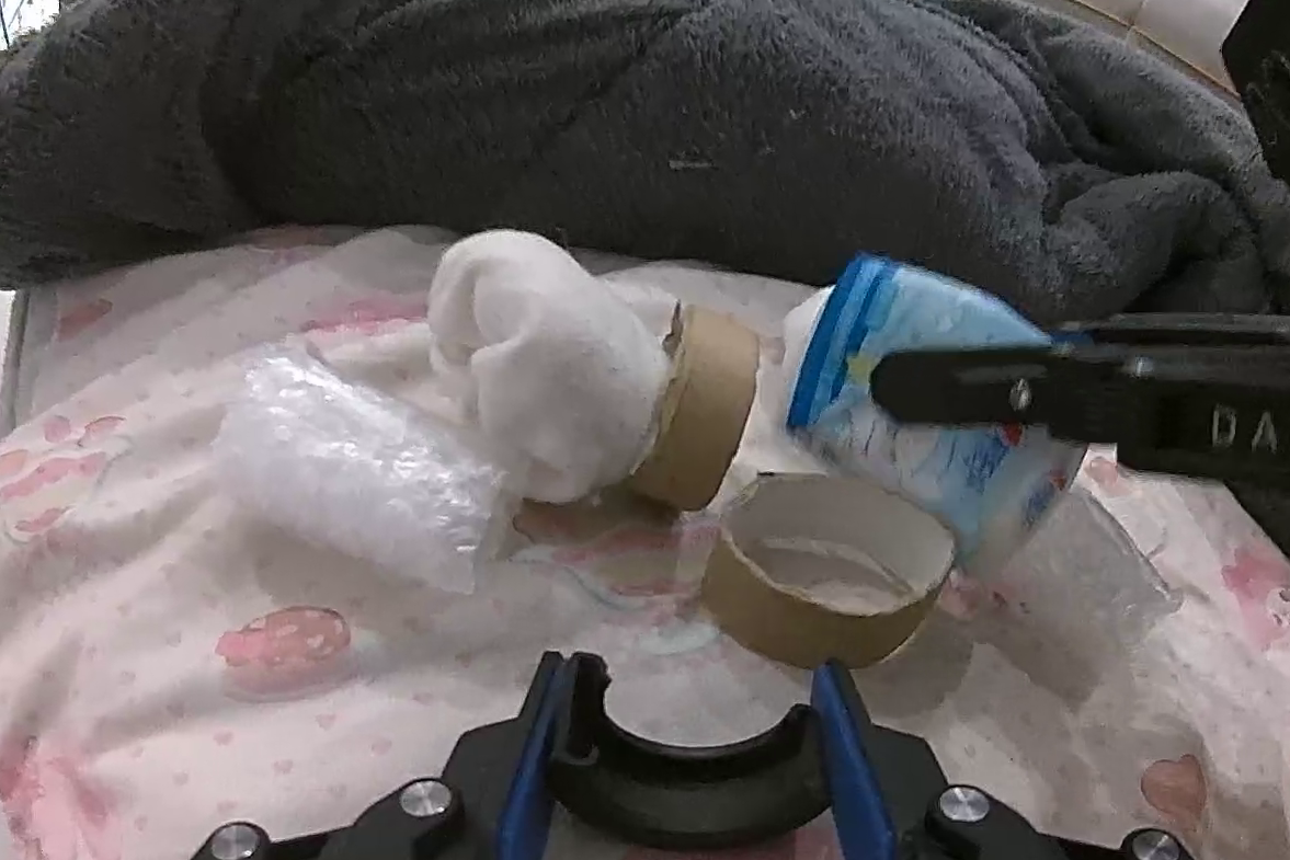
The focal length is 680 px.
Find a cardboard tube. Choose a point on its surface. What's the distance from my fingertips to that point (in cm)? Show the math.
Where the fingertips would meet: pixel (691, 678), depth ≈ 13.1 cm
Cardboard tube: pixel (704, 423), depth ≈ 14.6 cm
Forward = object depth - fingertip depth = 14.6 - 13.1 = 1.5 cm
Right of the fingertips ≈ 0.3 cm
Down from the fingertips ≈ -5.2 cm
Distance = √(forward² + right² + down²) = √(1.5² + 0.3² + (-5.2)²) = 5.4 cm
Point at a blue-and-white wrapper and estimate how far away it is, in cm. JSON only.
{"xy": [938, 467], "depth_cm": 15.4}
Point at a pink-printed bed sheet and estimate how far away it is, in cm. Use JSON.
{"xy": [183, 763], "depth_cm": 9.3}
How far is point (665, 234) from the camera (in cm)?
25.5
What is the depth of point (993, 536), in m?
0.150
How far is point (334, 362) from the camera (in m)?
0.166
